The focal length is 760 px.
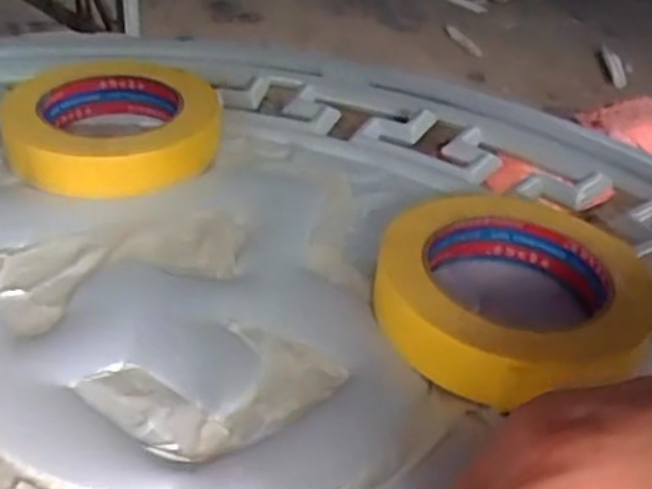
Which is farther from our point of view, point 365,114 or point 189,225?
point 365,114

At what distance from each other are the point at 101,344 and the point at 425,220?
0.15m

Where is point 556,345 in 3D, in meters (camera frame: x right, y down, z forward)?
(0.086, 0.038, 0.287)

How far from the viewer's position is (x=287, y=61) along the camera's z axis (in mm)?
530

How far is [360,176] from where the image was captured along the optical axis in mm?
432

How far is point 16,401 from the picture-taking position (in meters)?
0.28

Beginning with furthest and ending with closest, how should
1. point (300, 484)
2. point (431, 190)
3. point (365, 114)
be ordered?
point (365, 114)
point (431, 190)
point (300, 484)

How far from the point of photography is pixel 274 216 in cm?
39.4

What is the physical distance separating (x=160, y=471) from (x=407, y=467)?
0.280 ft

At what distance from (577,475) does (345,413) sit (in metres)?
0.12

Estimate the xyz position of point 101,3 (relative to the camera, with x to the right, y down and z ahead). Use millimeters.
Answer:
(-626, -672, 2111)

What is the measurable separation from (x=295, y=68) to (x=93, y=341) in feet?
0.94

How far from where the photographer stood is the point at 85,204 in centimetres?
38.5

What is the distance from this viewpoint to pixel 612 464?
0.18m

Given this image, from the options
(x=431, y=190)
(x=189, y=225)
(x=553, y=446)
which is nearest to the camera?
(x=553, y=446)

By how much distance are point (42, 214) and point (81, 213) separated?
19mm

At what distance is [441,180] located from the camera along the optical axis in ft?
1.42

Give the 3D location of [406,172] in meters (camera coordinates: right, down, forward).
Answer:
(0.046, -0.041, 0.440)

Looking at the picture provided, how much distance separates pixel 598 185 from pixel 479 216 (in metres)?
0.12

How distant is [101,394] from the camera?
0.29m

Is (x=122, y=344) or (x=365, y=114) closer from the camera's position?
(x=122, y=344)

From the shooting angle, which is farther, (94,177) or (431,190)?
(431,190)

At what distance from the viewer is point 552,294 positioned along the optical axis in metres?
0.36
